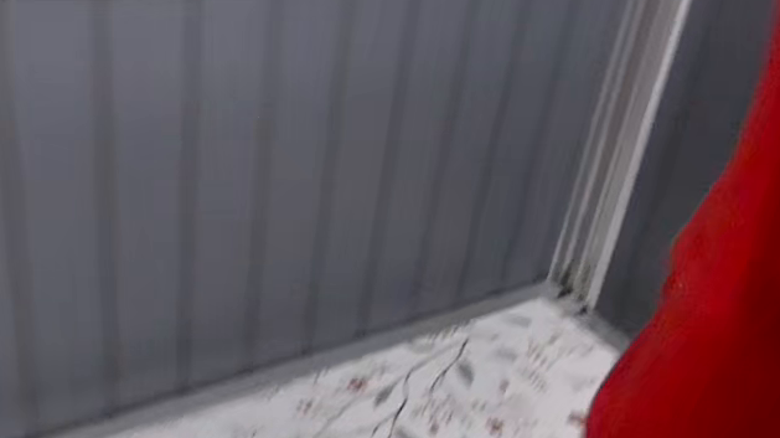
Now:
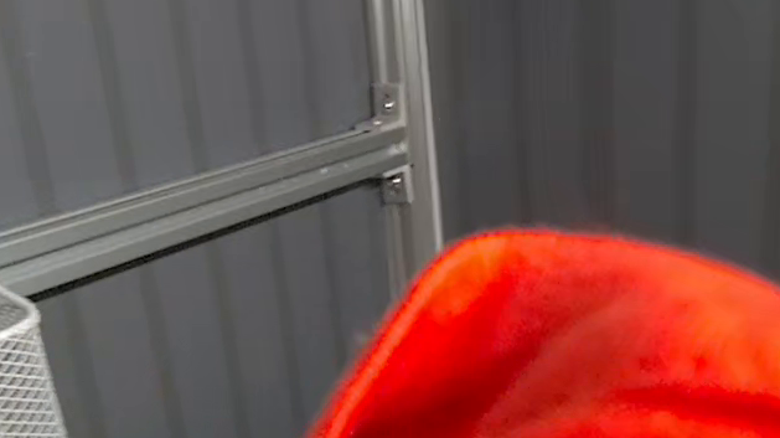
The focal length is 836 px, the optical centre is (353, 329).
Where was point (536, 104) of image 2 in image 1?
out of view
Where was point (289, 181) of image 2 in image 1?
out of view
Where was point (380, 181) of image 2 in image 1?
out of view
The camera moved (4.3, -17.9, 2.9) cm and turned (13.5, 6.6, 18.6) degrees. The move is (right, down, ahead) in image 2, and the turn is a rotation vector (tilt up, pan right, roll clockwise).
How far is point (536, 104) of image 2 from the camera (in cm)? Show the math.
Same point in image 1: out of view, so can't triangulate
Estimated depth ≈ 61.6 cm
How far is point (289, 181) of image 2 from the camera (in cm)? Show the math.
Same point in image 1: out of view, so can't triangulate
Estimated depth ≈ 59.0 cm
